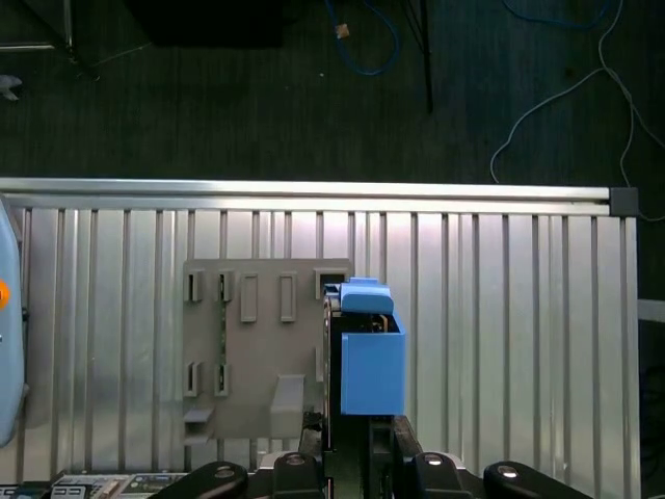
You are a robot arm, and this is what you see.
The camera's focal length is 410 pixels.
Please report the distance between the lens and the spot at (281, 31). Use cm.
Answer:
130
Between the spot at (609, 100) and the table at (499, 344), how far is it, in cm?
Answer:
131
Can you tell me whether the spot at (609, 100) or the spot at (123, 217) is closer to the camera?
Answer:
spot at (123, 217)
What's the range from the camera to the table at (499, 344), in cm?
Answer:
52
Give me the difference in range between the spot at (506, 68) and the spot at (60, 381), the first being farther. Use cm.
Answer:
88
